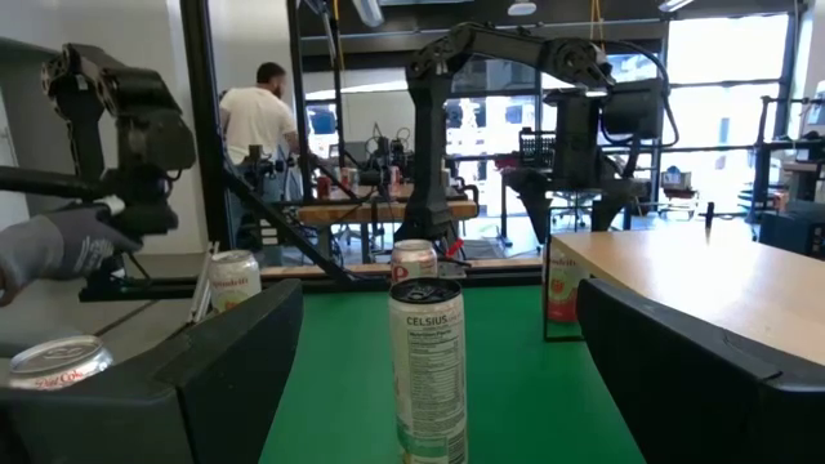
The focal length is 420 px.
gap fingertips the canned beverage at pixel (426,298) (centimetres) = 17.1
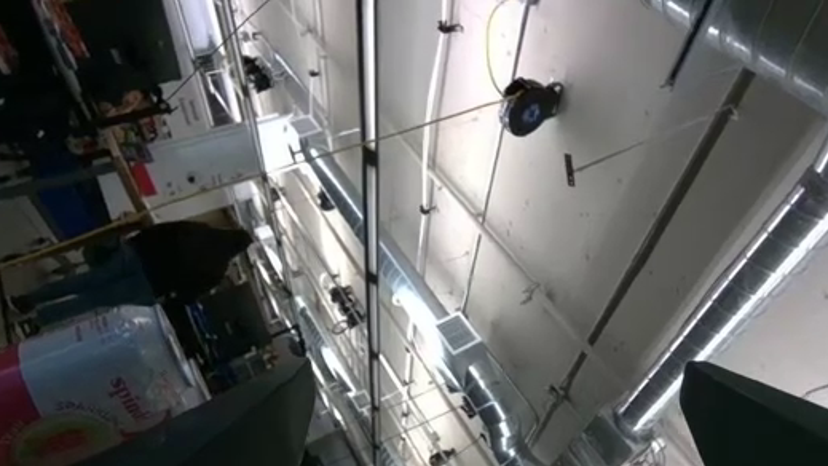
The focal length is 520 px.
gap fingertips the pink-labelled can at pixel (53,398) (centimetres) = 20.5
